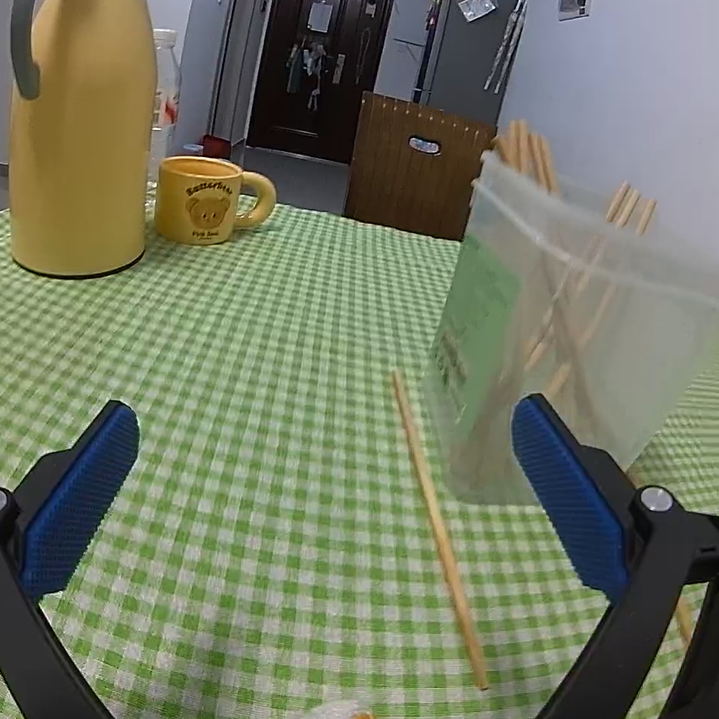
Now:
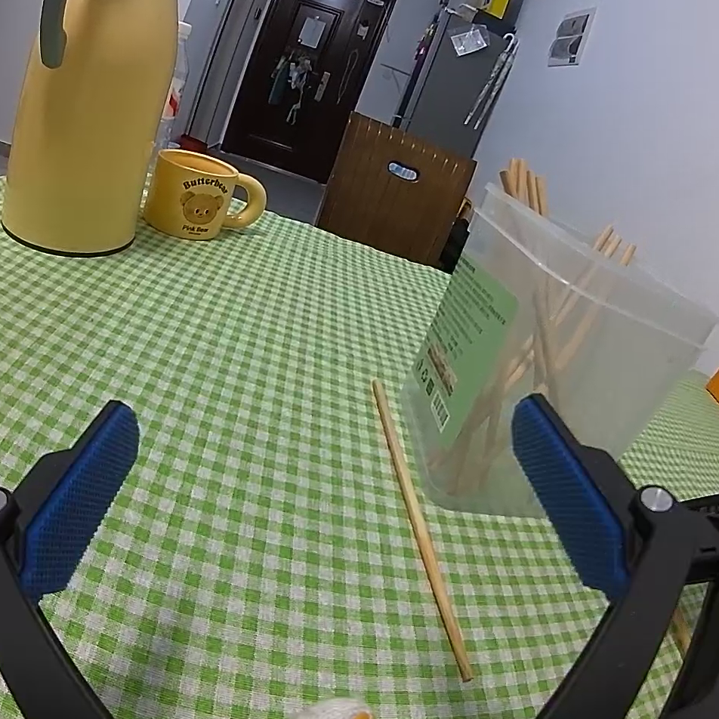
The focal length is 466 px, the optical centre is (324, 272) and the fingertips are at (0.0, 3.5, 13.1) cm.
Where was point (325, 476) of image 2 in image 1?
[337, 479]
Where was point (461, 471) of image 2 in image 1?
[481, 462]
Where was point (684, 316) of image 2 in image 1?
[709, 278]
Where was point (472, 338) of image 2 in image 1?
[479, 323]
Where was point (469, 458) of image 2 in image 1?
[489, 447]
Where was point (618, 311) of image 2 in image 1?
[633, 280]
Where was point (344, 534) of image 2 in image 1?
[357, 539]
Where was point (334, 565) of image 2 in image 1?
[345, 573]
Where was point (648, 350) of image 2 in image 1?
[673, 315]
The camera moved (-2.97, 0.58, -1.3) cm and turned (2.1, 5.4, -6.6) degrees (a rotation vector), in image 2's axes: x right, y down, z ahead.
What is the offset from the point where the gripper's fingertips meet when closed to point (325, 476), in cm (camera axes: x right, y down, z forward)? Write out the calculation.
Same point in image 1: (337, 479)
Lens distortion: noticeable, but triangulation still works here
Without the rotation = (337, 479) rotated by (-2.1, -5.4, 6.6) degrees = (268, 498)
Shift in x = 268 - 325 = -57 px
Pixels from centre = 268 - 324 = -56 px
Depth = (focal length * move right - pixels from centre * move ahead) / shift = (466 * (-2.97) - (-56) * (-1.3)) / (-57) = (-1384.02 - 72.8) / (-57) = -1456.82 / (-57) = 25.6 cm
Right of the camera ~ 0.1 cm
Down from the camera ~ 12.0 cm
From the fingertips = (right, down, depth) - fingertips = (0.1, 12.0, 25.6) - (0.0, 3.5, 13.1) = (0.1, 8.5, 12.5) cm
Between the fingers? no
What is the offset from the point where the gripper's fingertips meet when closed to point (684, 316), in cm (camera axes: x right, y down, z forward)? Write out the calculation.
Same point in image 1: (709, 278)
Lens distortion: noticeable, but triangulation still works here
Without the rotation = (709, 278) rotated by (-2.1, -5.4, 6.6) degrees = (637, 333)
Shift in x = 637 - 684 = -47 px
Pixels from centre = 637 - 324 = 313 px
Depth = (focal length * move right - pixels from centre * move ahead) / shift = (466 * (-2.97) - 313 * (-1.3)) / (-47) = (-1384.02 - (-406.9)) / (-47) = -977.12 / (-47) = 20.8 cm
Right of the camera ~ 20.8 cm
Down from the camera ~ 2.5 cm
From the fingertips = (right, down, depth) - fingertips = (20.8, 2.5, 20.8) - (0.0, 3.5, 13.1) = (20.8, -1.0, 7.7) cm
Between the fingers? no
